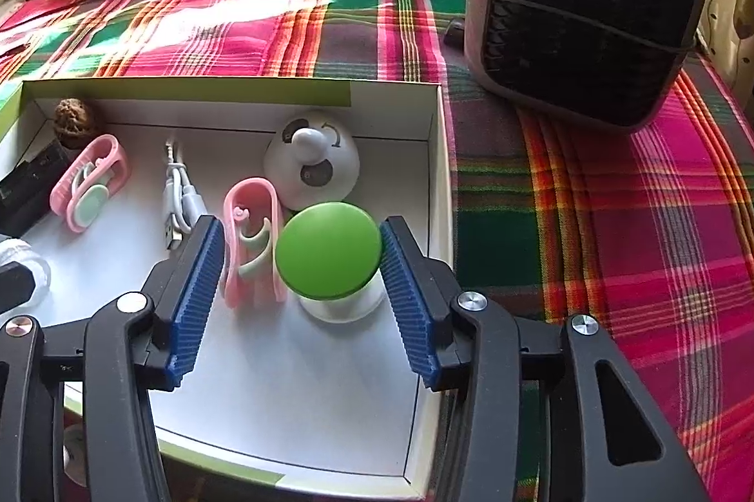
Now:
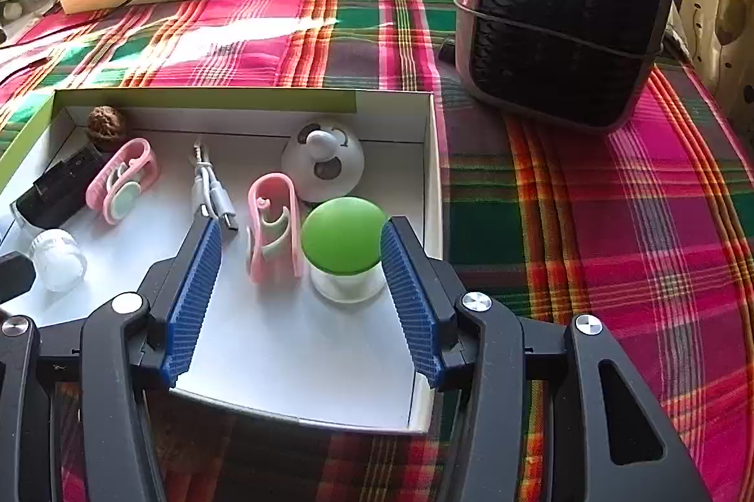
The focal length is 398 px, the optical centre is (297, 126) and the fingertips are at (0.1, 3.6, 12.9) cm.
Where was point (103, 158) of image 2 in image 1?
[69, 157]
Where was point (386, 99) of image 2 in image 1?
[385, 90]
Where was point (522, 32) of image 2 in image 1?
[543, 15]
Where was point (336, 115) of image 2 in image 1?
[327, 109]
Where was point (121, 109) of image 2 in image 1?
[90, 102]
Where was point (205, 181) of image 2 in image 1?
[176, 185]
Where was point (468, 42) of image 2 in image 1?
[480, 25]
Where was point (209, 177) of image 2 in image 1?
[182, 180]
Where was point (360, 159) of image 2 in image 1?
[354, 162]
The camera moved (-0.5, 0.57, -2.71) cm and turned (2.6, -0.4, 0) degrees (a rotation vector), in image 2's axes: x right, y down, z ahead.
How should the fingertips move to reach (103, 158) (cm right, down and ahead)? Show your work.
In image 1: (69, 157)
Lens distortion: too large to triangulate
Depth ≈ 21.2 cm
Right of the camera ≈ -11.3 cm
Down from the camera ≈ 1.9 cm
Offset = (right, down, depth) - fingertips = (-11.3, 1.9, 21.2) - (0.1, 3.6, 12.9) = (-11.4, -1.7, 8.3) cm
Is that point where the fingertips would close? no
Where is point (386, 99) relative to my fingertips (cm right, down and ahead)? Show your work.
In image 1: (385, 90)
Lens distortion: small
Without the rotation = (385, 90) rotated by (-2.6, 0.4, 0) degrees = (388, 108)
Disparity in y = 108 - 99 = 9 px, too small to triangulate
Depth ≈ 18.8 cm
Right of the camera = (x - centre x) * depth / focal length = (386 - 297) * 18.8 / 398 = 4.2 cm
Down from the camera = (y - centre y) * depth / focal length = (99 - 126) * 18.8 / 398 = -1.3 cm
Offset = (right, down, depth) - fingertips = (4.2, -1.3, 18.8) - (0.1, 3.6, 12.9) = (4.1, -4.9, 5.9) cm
Is that point where the fingertips would close? no
